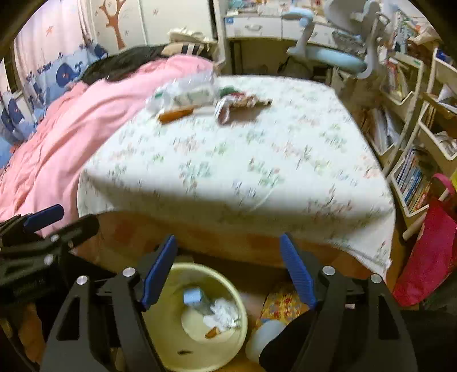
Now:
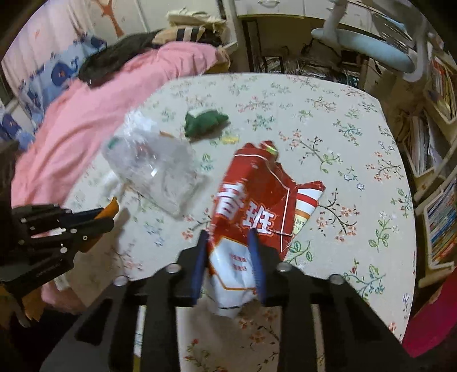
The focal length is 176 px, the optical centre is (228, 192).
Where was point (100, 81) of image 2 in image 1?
[117, 78]
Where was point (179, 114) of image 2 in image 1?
hidden
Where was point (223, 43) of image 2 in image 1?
[214, 61]
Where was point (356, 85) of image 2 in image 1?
hidden
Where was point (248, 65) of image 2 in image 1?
hidden
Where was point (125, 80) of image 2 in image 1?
[146, 77]
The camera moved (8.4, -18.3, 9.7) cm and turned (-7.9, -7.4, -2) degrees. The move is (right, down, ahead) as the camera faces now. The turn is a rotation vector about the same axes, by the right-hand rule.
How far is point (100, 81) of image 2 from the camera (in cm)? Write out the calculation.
Match in image 1: (117, 78)
Lens distortion: too large to triangulate
Estimated depth: about 43.5 cm
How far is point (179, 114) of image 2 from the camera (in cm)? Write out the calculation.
Match in image 1: hidden, so can't triangulate
Estimated depth: about 28.0 cm
